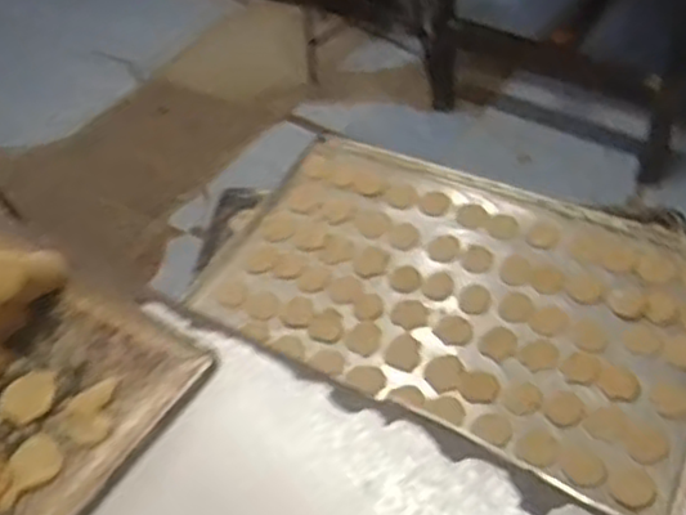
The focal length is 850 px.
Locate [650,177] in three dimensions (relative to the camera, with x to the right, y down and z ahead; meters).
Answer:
(0.660, -0.173, 1.796)

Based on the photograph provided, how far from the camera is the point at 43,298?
1.775 ft

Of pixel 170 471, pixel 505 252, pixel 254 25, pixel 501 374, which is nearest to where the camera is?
pixel 170 471

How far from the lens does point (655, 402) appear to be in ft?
2.181

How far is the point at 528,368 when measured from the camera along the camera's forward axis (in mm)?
693

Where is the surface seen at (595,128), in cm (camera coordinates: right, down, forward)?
(56.6, -29.0, 188.7)

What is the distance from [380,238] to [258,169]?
108.9 centimetres

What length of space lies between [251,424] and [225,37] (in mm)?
1671

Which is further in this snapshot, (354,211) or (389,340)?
(354,211)

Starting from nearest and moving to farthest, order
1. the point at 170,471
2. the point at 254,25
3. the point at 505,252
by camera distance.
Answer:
the point at 170,471
the point at 505,252
the point at 254,25

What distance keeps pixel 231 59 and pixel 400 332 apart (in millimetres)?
1452

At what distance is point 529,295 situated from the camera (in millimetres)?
742

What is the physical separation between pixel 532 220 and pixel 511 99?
1.299m

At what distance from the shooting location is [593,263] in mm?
748

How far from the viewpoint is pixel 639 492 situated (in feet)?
2.007

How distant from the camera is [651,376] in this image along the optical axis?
0.679 m

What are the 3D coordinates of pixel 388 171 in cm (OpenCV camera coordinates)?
(4.5, -8.5, 85.1)

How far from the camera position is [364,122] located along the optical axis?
6.211 feet

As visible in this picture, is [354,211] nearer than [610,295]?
No

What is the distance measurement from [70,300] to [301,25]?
4.940ft

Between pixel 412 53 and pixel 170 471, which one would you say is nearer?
pixel 170 471

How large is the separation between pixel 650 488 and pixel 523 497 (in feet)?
0.767

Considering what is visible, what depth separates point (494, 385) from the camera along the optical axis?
685 mm
